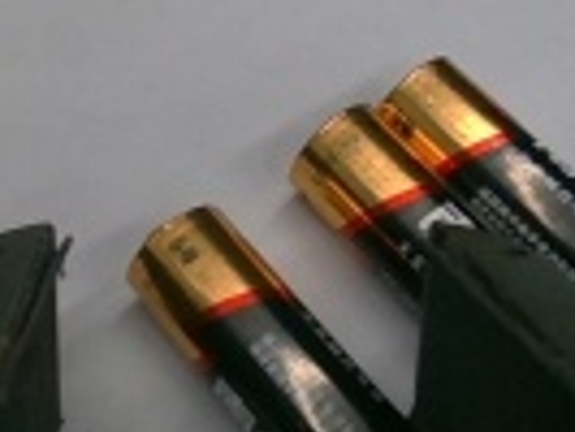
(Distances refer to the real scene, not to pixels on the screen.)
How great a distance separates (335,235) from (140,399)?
3.4 cm

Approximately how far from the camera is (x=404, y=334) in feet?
0.386

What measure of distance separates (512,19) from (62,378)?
0.089 meters

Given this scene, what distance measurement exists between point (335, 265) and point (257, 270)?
0.044 ft

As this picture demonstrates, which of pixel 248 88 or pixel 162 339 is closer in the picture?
pixel 162 339

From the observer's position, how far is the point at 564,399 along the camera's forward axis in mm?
71

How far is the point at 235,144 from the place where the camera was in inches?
5.04

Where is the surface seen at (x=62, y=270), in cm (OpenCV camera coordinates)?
(-2.7, 0.7, 11.1)

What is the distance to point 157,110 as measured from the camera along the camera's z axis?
12.9 centimetres

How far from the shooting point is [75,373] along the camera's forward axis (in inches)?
4.19

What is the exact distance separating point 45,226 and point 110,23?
0.137 ft

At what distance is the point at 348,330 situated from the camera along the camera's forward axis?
11.6cm

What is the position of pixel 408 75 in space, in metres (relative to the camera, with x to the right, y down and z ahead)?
(0.015, -0.019, 0.128)

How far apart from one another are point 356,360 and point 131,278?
2.9 cm

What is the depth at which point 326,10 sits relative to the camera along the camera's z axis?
14.4 cm

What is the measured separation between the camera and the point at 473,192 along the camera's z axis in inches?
4.79

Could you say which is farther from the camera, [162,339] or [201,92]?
[201,92]

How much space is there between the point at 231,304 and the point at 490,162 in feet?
0.127

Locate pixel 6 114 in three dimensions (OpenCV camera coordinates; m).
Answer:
(-0.038, -0.014, 0.124)

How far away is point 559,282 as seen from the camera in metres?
0.085
